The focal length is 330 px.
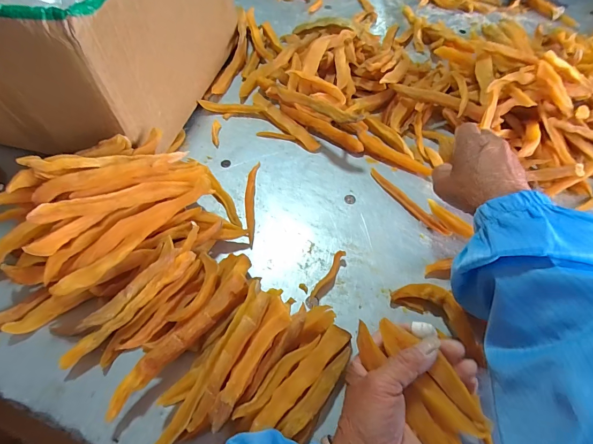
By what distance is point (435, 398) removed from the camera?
0.288 metres

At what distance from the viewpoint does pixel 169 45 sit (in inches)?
17.11

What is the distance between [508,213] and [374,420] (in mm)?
205

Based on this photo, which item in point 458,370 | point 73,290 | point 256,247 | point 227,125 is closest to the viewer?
point 458,370

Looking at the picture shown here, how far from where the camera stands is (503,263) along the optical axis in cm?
27.4

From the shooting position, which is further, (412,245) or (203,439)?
(412,245)

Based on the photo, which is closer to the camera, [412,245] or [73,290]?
[73,290]

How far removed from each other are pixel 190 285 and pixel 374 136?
34.2 centimetres

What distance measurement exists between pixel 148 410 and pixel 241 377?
11.0 cm

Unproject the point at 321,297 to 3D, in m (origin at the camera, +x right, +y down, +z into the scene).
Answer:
(0.028, 0.086, 0.382)

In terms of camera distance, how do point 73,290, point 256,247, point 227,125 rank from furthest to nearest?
point 227,125 → point 256,247 → point 73,290

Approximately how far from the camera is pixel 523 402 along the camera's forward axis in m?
0.255

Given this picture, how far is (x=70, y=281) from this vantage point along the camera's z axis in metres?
0.327

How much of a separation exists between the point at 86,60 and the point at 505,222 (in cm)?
41.9

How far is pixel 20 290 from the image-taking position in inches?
14.89

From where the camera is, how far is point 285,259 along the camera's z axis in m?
0.409

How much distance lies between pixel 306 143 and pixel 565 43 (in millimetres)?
552

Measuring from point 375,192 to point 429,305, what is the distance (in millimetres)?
165

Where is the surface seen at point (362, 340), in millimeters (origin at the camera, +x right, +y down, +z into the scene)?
(60, 107, 303)

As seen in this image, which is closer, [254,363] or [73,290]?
[254,363]

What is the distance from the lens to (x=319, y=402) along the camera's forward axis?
306mm

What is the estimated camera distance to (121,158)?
365 millimetres

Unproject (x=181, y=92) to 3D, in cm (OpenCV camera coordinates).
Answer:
(-17.0, -19.2, 48.8)
